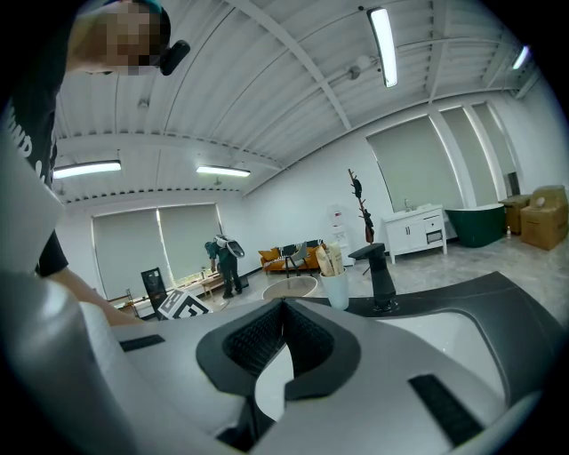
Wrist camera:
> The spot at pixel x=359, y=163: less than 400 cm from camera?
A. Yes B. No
A
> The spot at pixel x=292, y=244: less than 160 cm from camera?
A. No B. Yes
A
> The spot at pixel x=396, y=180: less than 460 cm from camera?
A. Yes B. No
A
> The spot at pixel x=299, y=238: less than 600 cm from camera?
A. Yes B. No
A
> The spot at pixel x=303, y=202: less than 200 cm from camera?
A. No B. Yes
A
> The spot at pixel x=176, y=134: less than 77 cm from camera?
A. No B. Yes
A
